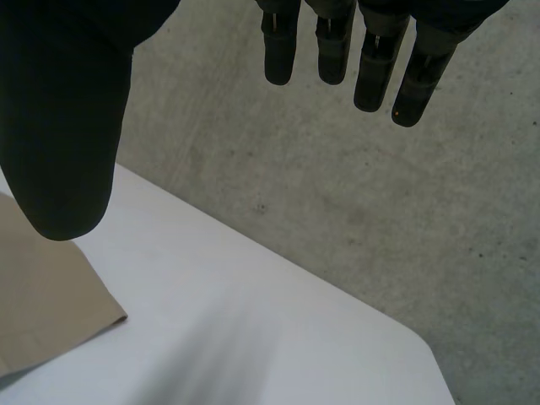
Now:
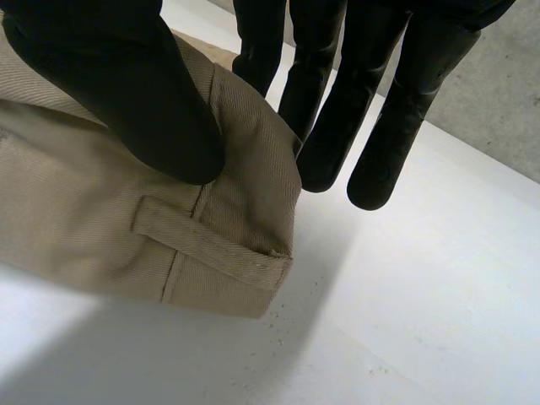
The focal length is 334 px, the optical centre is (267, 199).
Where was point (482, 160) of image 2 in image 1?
[318, 289]
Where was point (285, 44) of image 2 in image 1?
[160, 191]
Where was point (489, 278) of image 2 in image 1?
out of view
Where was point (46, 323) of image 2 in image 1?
out of view
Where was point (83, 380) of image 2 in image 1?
out of view
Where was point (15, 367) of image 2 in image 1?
out of view
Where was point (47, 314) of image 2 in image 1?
out of view
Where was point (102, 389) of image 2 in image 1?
out of view
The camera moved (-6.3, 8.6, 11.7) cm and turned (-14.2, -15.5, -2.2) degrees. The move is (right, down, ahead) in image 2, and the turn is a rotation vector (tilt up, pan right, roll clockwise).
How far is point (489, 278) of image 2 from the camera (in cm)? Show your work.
In image 1: out of view, so can't triangulate
Estimated depth ≈ 24.2 cm
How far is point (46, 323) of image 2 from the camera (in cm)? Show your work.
In image 1: out of view, so can't triangulate
Estimated depth ≈ 10.9 cm
